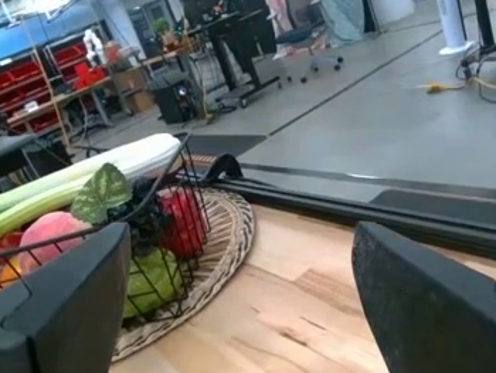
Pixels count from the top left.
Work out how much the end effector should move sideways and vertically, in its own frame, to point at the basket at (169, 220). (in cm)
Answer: 4.4 left; 15.8 down
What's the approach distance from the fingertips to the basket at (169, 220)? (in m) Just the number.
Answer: 0.311
